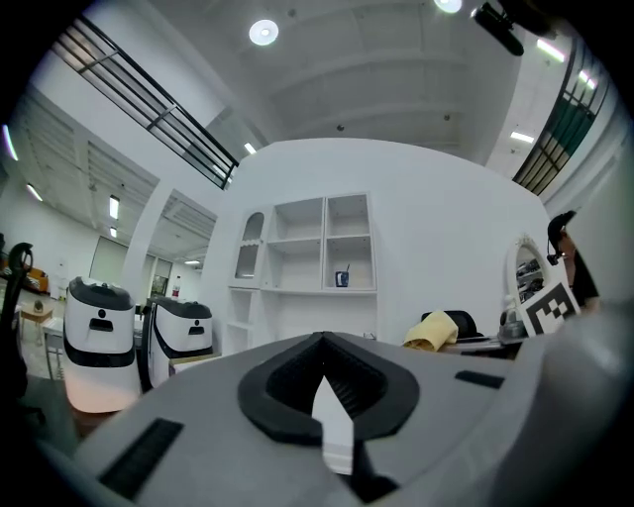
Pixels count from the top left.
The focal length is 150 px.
When you look at this picture and think about how far things are from the camera, which would you say is nearer, point <345, 224> or point <207, 215>?
(A) point <345, 224> (B) point <207, 215>
(A) point <345, 224>
What distance is there between point <353, 164> and point <207, 215>?
(A) 2.16 meters (B) 4.59 meters (C) 0.48 meters (D) 1.02 meters
(A) 2.16 meters
How far back from the lens is point <369, 129>?
(A) 2.81 meters (B) 1.43 meters (C) 0.73 meters
(A) 2.81 meters
Give the depth of point <353, 164> relative to the camera.
(A) 2.77 meters (B) 5.64 meters (C) 1.36 meters
(C) 1.36 meters
What's the depth of point <336, 296> in this frame?
(A) 0.50 meters (B) 1.00 meters (C) 0.25 meters (D) 0.12 meters
(B) 1.00 meters
